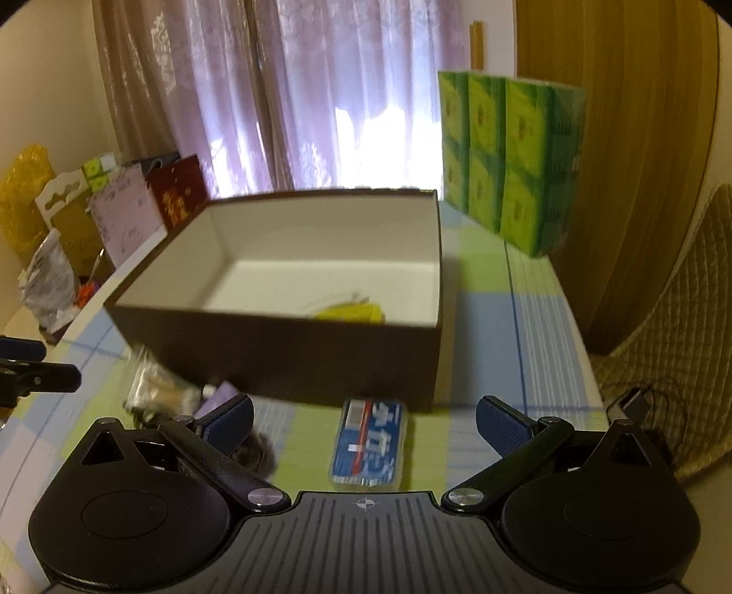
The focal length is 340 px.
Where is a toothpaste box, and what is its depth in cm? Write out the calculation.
Position in the image: (369, 443)
Edge pixels: (334, 443), (403, 449)
Apparent size = √((403 - 334)² + (449 - 443)²) = 69 px
Actual size ≈ 5.4 cm
Depth = focal length × actual size / apparent size = 340 × 5.4 / 69 = 26.6 cm
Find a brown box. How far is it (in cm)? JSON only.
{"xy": [293, 352], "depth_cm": 26.8}
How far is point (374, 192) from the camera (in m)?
0.41
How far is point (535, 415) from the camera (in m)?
0.28
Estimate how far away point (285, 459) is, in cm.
27.9
